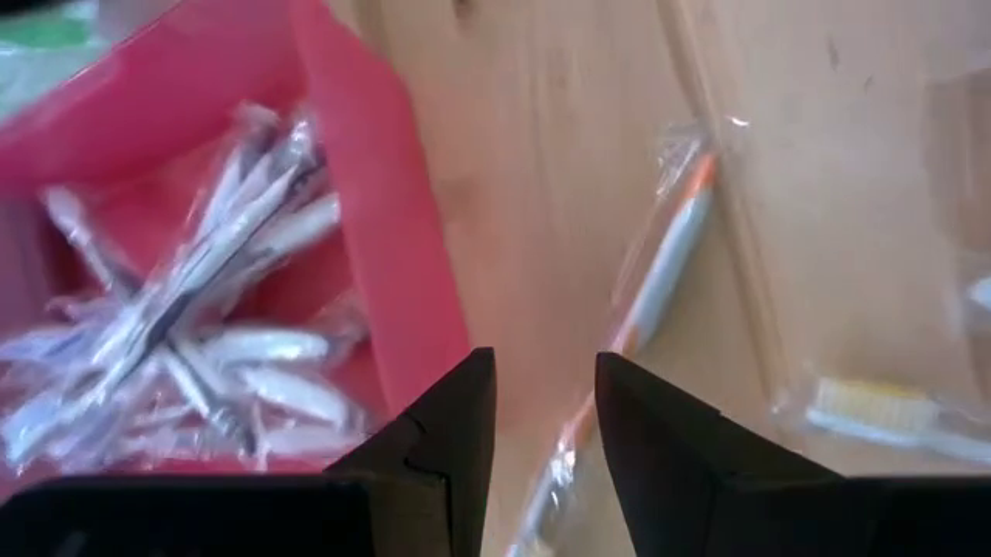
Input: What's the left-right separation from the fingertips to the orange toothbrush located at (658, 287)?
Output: 0.045 metres right
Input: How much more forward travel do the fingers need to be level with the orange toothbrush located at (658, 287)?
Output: 0.068 metres
